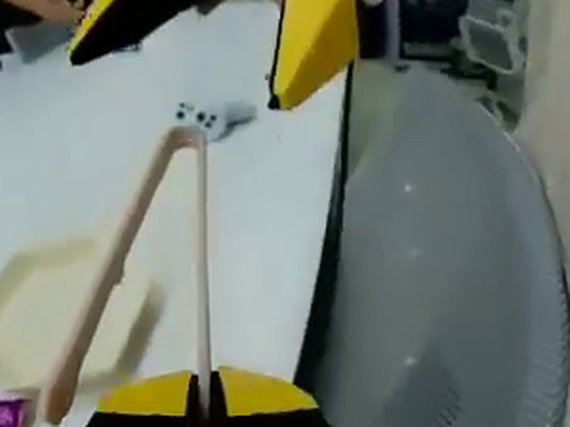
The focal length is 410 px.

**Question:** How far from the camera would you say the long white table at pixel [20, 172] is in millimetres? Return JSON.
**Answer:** {"answer_mm": 622}

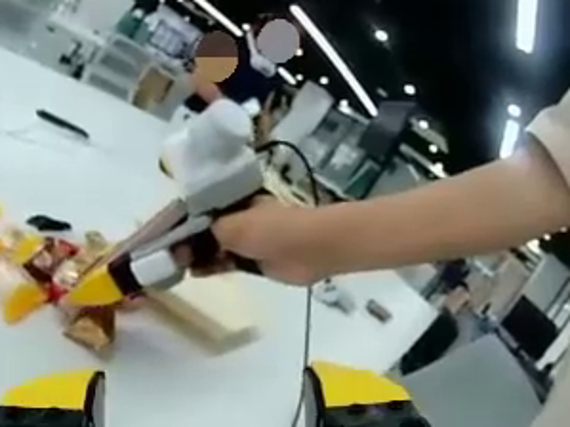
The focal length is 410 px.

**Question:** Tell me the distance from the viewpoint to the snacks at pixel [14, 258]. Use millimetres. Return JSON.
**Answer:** {"answer_mm": 300}

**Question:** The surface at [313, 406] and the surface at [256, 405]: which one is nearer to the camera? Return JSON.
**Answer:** {"answer": "surface at [313, 406]"}

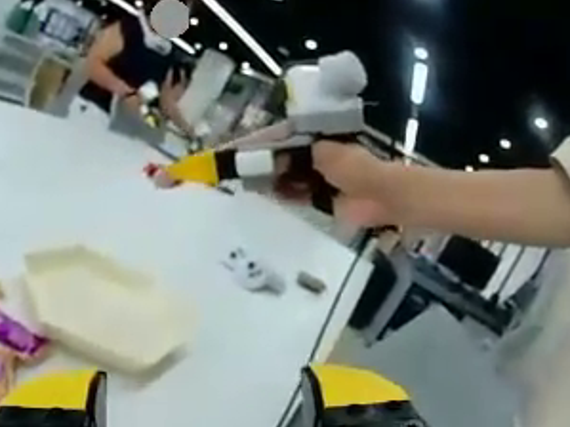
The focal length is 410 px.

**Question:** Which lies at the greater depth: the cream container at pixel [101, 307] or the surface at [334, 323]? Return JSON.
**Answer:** {"answer": "surface at [334, 323]"}

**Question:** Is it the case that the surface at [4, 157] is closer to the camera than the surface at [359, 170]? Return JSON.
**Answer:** {"answer": false}

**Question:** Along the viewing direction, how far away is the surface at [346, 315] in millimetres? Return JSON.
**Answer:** {"answer_mm": 967}

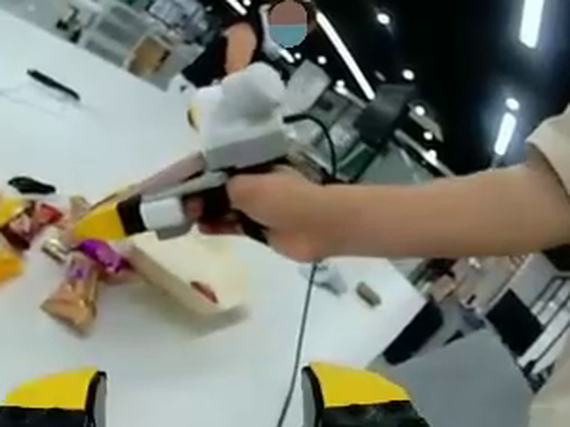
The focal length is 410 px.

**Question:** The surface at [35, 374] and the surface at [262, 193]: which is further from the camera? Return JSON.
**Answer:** {"answer": "surface at [262, 193]"}

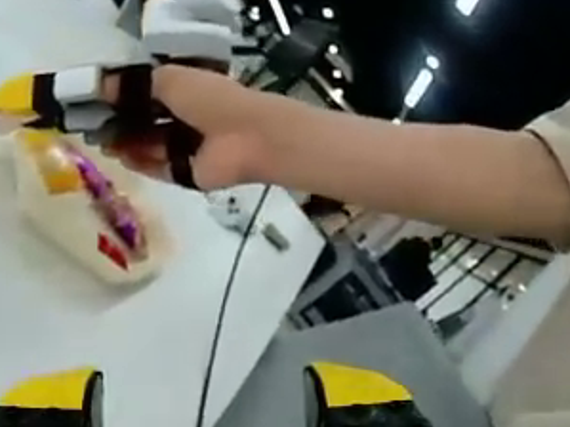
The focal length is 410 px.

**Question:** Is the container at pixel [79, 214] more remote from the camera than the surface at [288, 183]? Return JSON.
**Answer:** {"answer": true}

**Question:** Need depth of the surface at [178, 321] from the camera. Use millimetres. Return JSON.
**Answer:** {"answer_mm": 401}

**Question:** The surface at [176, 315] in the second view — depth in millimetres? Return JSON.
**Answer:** {"answer_mm": 440}

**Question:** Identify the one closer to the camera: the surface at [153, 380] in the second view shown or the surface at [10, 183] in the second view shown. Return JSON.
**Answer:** {"answer": "surface at [153, 380] in the second view shown"}

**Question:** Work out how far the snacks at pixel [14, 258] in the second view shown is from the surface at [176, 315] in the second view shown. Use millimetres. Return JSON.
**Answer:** {"answer_mm": 196}

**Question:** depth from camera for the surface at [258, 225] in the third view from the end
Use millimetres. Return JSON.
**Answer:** {"answer_mm": 1375}

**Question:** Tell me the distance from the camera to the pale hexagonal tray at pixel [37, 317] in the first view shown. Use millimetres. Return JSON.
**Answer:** {"answer_mm": 374}

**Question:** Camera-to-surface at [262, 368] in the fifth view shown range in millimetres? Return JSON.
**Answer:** {"answer_mm": 508}

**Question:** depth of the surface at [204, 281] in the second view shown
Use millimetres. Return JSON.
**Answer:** {"answer_mm": 554}

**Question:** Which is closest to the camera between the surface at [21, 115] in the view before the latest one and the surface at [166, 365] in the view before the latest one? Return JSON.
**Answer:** {"answer": "surface at [166, 365] in the view before the latest one"}

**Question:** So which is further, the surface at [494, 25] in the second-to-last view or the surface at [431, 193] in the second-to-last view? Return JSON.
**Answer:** {"answer": "surface at [494, 25] in the second-to-last view"}

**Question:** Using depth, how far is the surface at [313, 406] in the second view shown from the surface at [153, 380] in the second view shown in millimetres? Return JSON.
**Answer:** {"answer_mm": 279}

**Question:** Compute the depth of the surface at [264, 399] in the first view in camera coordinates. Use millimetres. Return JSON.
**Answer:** {"answer_mm": 91}

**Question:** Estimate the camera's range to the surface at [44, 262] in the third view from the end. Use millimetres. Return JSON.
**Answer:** {"answer_mm": 419}

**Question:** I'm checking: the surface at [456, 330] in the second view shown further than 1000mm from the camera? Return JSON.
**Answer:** {"answer": true}

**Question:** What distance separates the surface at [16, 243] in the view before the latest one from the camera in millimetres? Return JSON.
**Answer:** {"answer_mm": 277}

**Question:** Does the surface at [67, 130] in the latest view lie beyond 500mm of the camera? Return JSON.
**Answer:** {"answer": false}

